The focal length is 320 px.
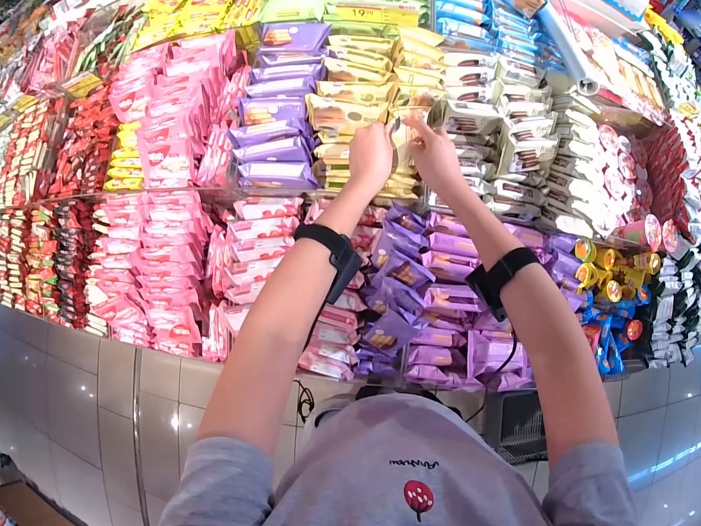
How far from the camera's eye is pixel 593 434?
0.174m

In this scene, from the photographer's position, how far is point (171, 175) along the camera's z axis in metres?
0.460

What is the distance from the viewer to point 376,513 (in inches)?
6.13

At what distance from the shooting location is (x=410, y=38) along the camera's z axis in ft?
1.374

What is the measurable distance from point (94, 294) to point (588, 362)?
2.833 ft

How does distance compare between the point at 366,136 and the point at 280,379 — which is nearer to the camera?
the point at 280,379

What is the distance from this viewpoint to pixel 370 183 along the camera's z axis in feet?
1.245

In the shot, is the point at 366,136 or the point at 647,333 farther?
the point at 647,333

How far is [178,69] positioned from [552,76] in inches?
26.28

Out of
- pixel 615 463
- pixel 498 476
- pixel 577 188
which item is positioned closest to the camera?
pixel 615 463

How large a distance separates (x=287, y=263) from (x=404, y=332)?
25.8 cm

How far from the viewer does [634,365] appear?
0.505m

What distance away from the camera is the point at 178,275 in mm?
483

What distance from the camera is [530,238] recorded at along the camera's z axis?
473 millimetres

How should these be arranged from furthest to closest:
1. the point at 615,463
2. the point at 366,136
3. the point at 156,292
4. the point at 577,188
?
the point at 577,188 → the point at 156,292 → the point at 366,136 → the point at 615,463

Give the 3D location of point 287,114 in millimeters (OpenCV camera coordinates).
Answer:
(-98, -228, 449)

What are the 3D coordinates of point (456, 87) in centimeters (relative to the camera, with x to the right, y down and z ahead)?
(16.8, -29.1, 44.9)

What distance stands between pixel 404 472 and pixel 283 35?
0.585 meters

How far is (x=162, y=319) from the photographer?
1.610ft

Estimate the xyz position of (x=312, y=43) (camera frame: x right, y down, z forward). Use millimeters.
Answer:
(-64, -339, 409)

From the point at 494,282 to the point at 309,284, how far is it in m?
0.187

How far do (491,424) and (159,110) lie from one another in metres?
1.617

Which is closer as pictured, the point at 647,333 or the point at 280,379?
the point at 280,379
